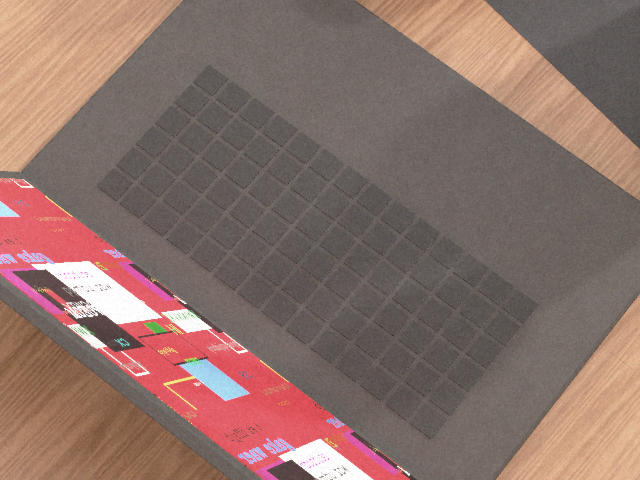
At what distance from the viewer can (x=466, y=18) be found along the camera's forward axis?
4.191 ft

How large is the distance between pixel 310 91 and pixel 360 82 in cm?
3.3

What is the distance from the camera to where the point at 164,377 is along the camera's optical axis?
39.45 inches

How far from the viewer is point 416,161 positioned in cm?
122.2

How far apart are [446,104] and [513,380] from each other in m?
0.190

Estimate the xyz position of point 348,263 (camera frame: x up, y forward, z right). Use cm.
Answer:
(-1.5, 119.2, 1.8)

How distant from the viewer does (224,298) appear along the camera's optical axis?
46.49 inches

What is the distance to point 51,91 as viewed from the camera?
4.080 feet

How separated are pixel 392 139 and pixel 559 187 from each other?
11.0cm

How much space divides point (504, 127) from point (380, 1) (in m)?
0.125

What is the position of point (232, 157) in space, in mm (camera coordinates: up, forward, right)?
(52, 1217, -55)

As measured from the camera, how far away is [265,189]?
3.967ft

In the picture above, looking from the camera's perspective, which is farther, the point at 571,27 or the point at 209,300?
the point at 571,27

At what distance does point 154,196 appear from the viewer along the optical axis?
1205 mm

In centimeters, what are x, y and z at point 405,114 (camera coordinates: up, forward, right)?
(8.1, 123.5, 5.5)

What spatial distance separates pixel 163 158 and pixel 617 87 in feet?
0.991

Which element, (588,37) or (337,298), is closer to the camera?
(337,298)

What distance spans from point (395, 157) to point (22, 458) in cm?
30.0

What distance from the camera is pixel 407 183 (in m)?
1.216

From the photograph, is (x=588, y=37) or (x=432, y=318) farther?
(x=588, y=37)

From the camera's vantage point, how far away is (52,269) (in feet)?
3.458
